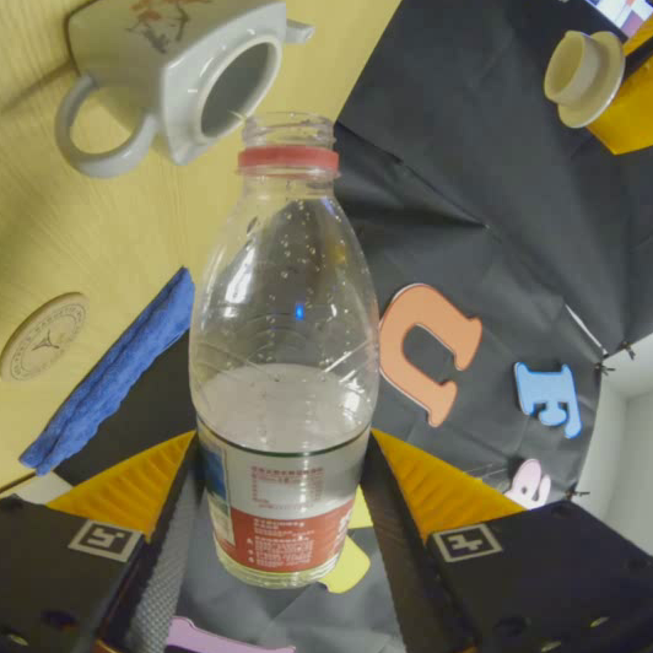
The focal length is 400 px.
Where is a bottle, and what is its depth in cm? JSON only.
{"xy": [282, 338], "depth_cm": 10.6}
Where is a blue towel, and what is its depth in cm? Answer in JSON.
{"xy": [75, 415], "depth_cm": 39.6}
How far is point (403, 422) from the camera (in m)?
0.751
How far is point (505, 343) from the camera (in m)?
0.817
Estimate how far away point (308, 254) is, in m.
0.109
